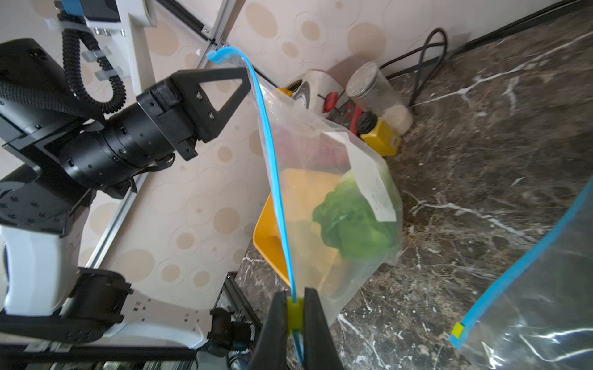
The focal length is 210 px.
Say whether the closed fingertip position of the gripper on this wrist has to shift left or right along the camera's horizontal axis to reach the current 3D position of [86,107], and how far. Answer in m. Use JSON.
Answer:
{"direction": "left", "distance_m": 0.193}

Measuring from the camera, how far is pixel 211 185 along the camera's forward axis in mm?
801

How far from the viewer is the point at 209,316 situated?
506 millimetres

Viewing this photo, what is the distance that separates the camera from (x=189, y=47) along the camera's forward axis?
72.9cm

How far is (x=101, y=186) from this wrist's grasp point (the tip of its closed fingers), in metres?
0.242

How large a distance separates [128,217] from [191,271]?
11.05 inches

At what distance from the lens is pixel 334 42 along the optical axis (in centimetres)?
59.2

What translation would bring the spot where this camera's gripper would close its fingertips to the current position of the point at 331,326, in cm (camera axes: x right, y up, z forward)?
(7.2, -21.6, 32.1)

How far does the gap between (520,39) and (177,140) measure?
1.823 feet

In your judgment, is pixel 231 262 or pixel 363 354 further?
pixel 231 262

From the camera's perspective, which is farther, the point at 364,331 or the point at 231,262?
the point at 231,262

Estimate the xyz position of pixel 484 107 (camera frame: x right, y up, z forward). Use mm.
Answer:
(324, 122, 355)

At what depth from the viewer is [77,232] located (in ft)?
0.788

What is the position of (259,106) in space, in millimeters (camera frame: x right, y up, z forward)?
(-20, 41, 117)

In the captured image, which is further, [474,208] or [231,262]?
[231,262]

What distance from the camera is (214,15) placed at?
671 millimetres

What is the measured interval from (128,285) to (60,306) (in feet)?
0.313

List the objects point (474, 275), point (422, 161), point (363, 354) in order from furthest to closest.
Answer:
point (422, 161)
point (363, 354)
point (474, 275)

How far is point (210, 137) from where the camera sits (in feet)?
0.752

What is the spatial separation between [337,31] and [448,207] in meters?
0.494

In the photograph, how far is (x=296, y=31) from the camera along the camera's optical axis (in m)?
0.610

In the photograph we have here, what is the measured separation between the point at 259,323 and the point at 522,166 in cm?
64.2

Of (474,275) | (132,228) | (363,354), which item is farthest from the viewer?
(132,228)

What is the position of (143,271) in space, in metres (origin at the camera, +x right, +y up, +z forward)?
(-0.514, -0.277, 0.699)

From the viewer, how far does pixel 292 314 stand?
81 millimetres

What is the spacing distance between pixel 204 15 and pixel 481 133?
0.830 metres

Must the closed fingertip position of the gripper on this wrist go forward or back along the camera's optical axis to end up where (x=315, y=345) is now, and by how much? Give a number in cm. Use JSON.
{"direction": "back", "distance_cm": 3.2}
